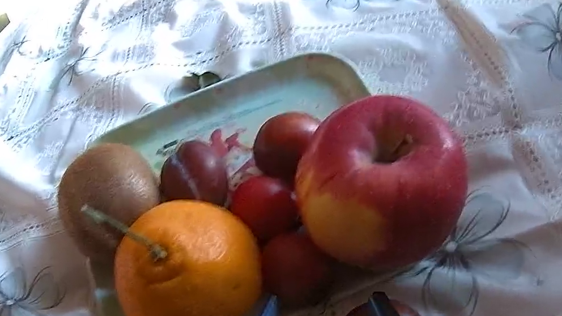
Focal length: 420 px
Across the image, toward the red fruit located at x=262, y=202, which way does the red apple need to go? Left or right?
Left
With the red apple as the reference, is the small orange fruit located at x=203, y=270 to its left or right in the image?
Left
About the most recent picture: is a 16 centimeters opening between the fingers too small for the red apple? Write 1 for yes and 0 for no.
0
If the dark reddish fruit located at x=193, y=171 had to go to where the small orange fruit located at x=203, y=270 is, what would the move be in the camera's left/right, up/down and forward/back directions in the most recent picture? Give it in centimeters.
Right: 1.9 centimeters, down: 4.3 centimeters and back: 5.0 centimeters
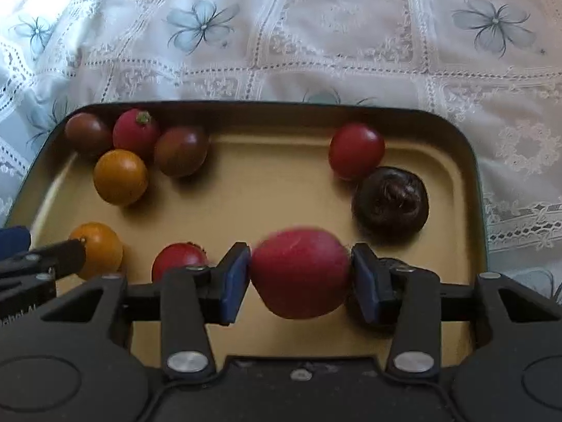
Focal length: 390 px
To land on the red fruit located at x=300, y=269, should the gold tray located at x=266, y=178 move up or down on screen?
Down
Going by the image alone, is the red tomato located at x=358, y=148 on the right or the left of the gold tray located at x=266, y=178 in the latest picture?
Right
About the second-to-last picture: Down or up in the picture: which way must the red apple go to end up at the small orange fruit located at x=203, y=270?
Down
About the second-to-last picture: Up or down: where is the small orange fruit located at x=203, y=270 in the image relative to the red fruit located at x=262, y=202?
Down
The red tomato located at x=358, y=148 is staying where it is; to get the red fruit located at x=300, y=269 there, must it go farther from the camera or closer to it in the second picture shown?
Farther
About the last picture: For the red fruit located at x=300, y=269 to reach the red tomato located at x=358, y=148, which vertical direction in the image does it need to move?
Up
